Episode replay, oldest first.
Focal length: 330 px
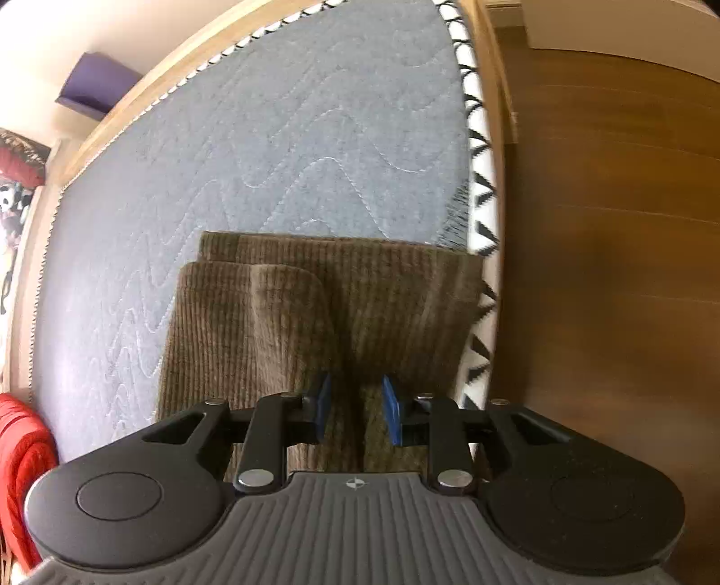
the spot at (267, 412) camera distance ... 0.088 m
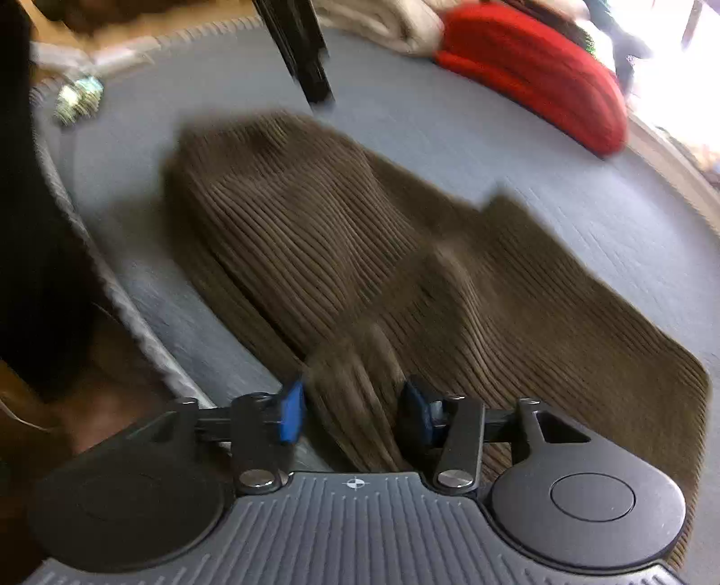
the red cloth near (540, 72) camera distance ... 0.583 m
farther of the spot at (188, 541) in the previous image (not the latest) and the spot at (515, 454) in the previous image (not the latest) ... The spot at (515, 454) in the previous image (not the latest)
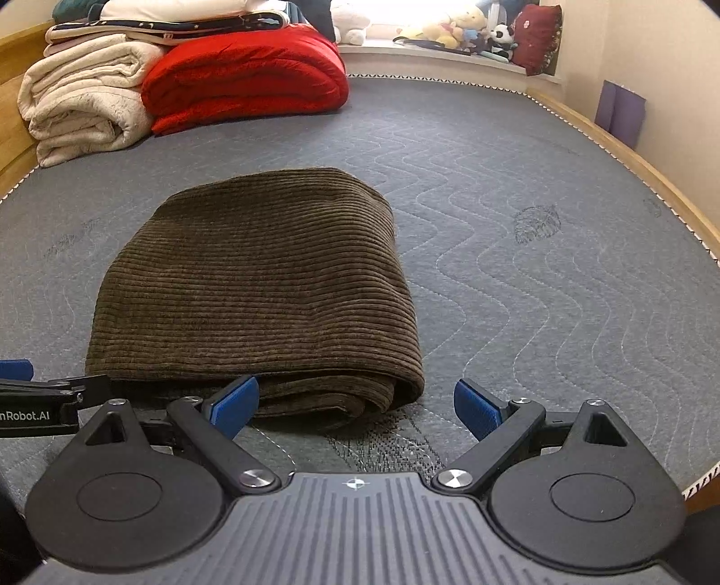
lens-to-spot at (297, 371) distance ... 0.225 m
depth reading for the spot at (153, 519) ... 0.043 m
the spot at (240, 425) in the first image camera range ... 0.088 m
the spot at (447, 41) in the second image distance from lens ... 0.673 m
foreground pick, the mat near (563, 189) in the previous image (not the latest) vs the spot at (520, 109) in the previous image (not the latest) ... The mat near (563, 189) in the previous image (not the latest)
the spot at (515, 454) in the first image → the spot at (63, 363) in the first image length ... 0.892 m
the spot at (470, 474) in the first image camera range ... 0.059 m
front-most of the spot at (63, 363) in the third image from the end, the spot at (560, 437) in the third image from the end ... The spot at (560, 437) in the third image from the end
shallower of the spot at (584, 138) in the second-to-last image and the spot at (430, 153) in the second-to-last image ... The spot at (430, 153) in the second-to-last image
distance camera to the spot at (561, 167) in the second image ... 0.533 m
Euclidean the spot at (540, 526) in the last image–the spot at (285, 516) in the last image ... 0.044 m
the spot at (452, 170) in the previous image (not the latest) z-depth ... 0.426 m
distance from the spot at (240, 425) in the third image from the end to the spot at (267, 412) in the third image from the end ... 0.009 m
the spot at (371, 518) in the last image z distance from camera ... 0.049 m
